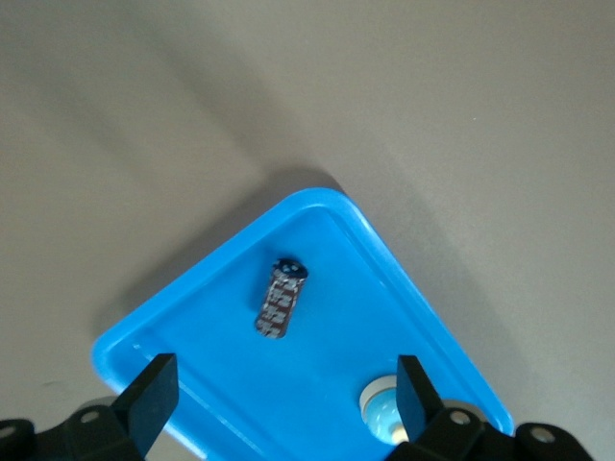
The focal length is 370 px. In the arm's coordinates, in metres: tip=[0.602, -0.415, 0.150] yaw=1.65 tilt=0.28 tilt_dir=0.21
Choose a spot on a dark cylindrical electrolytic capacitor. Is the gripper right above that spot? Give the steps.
Dark cylindrical electrolytic capacitor: pixel (289, 274)
Spot straight below the gripper: (289, 245)
Error right in the picture ≈ 0.000 m
Error up in the picture ≈ -0.014 m
Picture right, in the arm's axes = (cos(yaw), sin(yaw)) = (cos(1.65), sin(1.65)) = (-0.079, 0.997)
Picture up, in the arm's axes = (-sin(yaw), cos(yaw)) = (-0.997, -0.079)
Move = error right × picture right + error up × picture up = 0.000 × (-0.079, 0.997) + (-0.014) × (-0.997, -0.079) = (0.014, 0.001) m
New position = tip + move = (0.602, -0.415) + (0.014, 0.001) = (0.616, -0.414) m
Length of the move = √(0.014² + 0.001²) = 0.014 m
Lined up (within 0.02 m)? 0.014 < 0.02, so yes
